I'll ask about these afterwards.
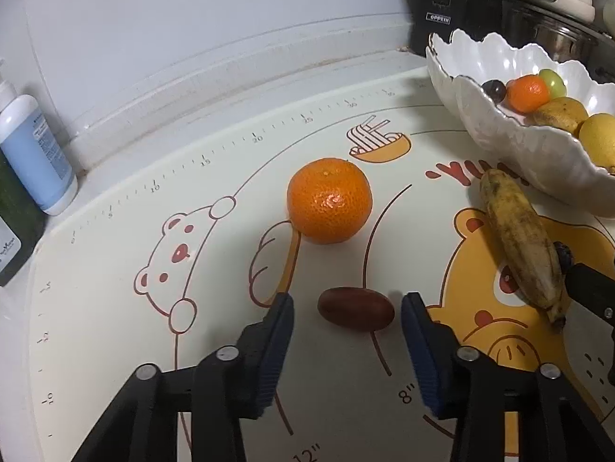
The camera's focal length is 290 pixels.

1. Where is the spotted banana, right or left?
right
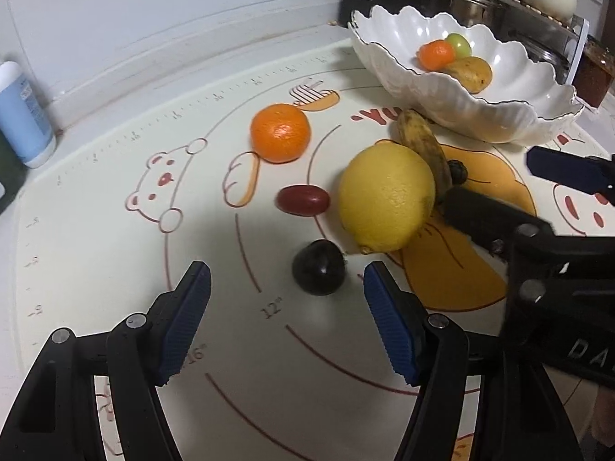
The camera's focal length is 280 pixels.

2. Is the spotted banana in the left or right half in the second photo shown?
right
